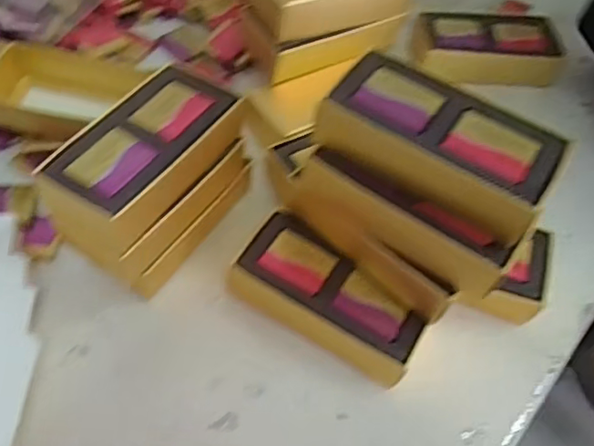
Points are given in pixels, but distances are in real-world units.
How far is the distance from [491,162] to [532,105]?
0.249 meters

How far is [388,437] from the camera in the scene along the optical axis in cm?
32.7

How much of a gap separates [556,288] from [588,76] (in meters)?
0.228

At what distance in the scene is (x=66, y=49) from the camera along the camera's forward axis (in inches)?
17.88

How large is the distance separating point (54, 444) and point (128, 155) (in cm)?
16.0

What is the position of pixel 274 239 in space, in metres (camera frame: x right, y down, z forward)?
(-0.015, 0.010, 0.355)

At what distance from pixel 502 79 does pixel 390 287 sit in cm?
26.0

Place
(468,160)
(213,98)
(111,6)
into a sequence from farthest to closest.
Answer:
(111,6)
(213,98)
(468,160)

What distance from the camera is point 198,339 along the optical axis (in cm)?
34.3

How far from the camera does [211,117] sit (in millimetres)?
321

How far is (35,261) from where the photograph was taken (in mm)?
353

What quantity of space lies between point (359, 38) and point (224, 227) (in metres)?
0.173

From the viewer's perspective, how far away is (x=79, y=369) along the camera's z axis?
320 mm

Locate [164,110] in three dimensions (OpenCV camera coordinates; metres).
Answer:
(-0.076, -0.063, 0.321)

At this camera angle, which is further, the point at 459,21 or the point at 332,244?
the point at 459,21

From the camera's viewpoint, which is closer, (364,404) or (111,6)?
(364,404)

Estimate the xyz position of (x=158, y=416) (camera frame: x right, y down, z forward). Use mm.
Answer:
(-79, 109, 315)

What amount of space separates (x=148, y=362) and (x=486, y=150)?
21.7cm

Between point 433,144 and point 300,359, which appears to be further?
point 300,359

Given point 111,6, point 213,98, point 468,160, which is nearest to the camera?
point 468,160

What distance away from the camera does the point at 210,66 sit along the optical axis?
0.478m

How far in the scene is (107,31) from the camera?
481mm

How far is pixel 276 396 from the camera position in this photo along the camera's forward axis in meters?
0.329
